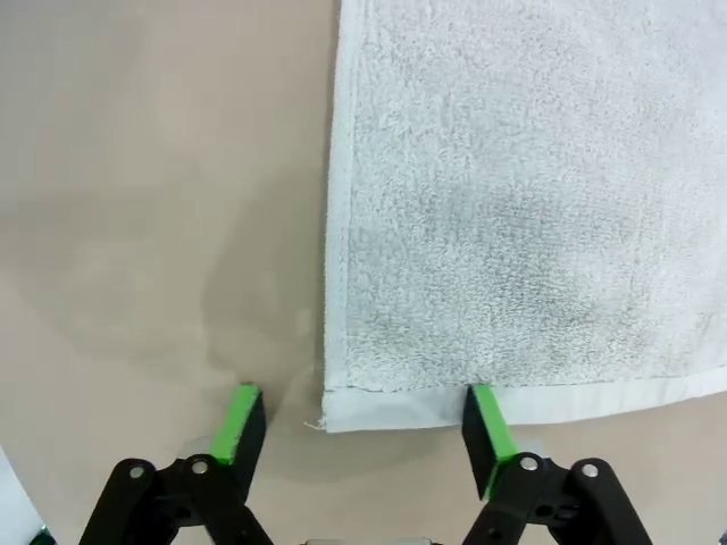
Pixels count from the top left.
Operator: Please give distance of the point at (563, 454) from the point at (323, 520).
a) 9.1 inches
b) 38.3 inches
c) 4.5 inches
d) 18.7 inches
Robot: c
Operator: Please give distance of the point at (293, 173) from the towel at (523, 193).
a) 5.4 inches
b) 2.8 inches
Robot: b
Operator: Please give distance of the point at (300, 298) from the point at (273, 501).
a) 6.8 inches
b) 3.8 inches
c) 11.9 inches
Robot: b
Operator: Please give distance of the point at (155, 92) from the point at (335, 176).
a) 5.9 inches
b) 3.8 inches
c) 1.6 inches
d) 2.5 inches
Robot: d
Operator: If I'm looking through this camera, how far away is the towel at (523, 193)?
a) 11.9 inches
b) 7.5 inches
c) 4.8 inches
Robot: c
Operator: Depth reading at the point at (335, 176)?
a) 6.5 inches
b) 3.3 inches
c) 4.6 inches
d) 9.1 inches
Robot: c
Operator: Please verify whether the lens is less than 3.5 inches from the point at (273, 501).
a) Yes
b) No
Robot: b
